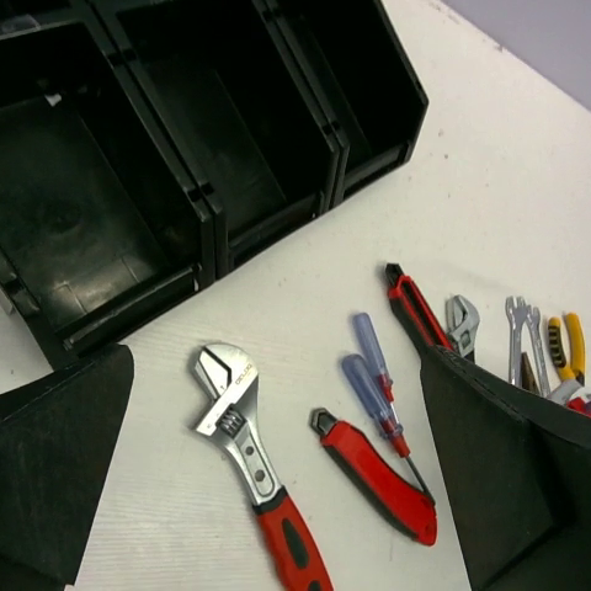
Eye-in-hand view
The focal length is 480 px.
With the gripper at the image centre, which of its sides is less likely to bump the black tray @ 35,134, right or left? right
If this photo were flipped horizontally, would the screwdriver @ 355,366 appear on the right or left side of the gripper? left
Would moving the gripper right in the camera's view bring it closer to the screwdriver @ 355,366? yes
